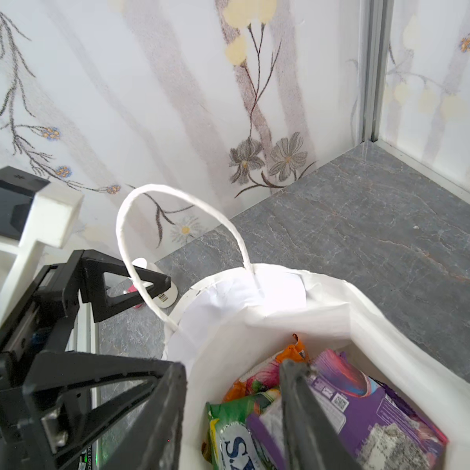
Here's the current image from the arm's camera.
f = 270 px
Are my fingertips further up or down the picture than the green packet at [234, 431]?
up
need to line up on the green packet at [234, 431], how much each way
0.6 centimetres to the right and 17.5 centimetres down
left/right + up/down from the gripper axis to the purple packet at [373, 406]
12.6 centimetres to the right and 14.7 centimetres down
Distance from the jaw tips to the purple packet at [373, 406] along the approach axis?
roughly 7.7 centimetres
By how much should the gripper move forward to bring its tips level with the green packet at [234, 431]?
roughly 7.4 centimetres
